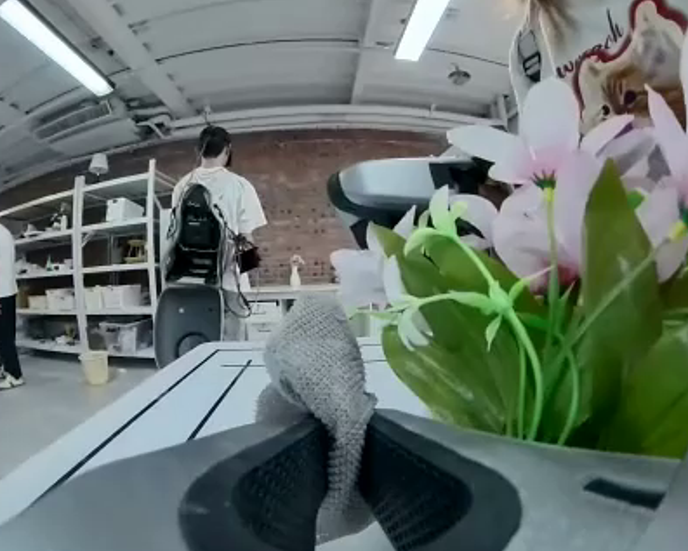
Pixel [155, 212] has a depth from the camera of 2.27 meters.
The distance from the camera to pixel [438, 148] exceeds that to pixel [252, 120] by 0.47 meters.
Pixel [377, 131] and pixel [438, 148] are 0.79 meters apart.
